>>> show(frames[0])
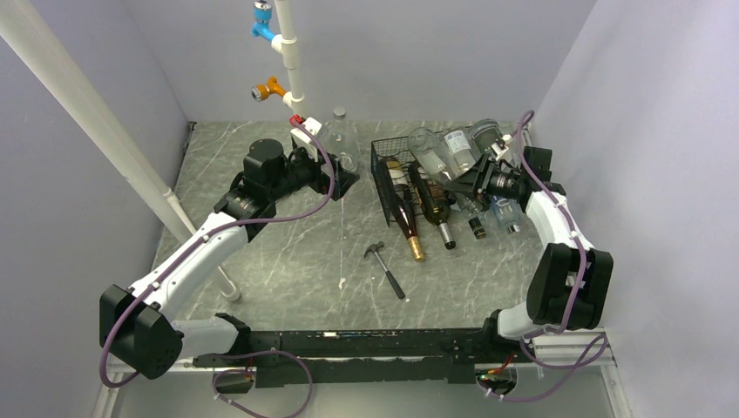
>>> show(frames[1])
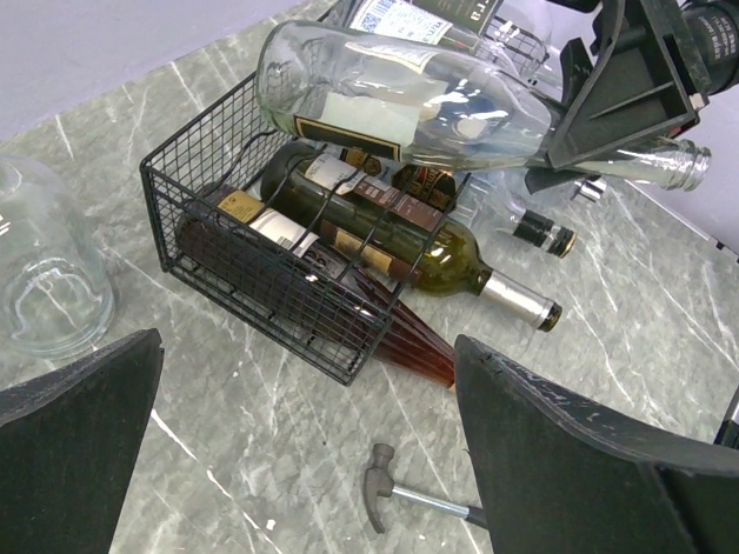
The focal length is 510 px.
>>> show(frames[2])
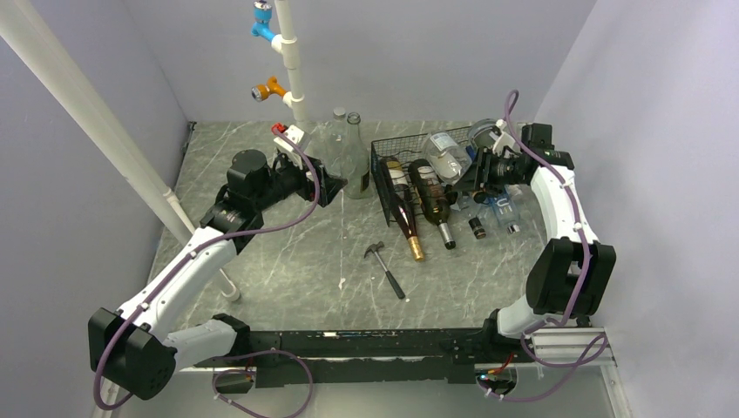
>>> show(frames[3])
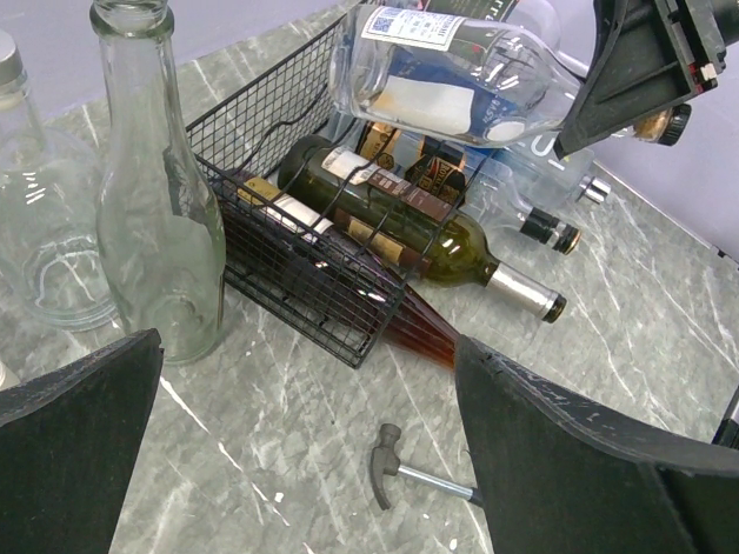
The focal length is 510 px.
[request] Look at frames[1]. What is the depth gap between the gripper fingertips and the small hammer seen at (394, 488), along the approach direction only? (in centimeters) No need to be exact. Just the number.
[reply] 5
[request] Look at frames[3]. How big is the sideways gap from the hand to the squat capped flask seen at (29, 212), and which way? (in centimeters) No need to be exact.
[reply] 19 left
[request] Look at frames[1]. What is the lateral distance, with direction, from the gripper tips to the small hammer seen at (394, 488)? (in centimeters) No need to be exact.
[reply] 6 right
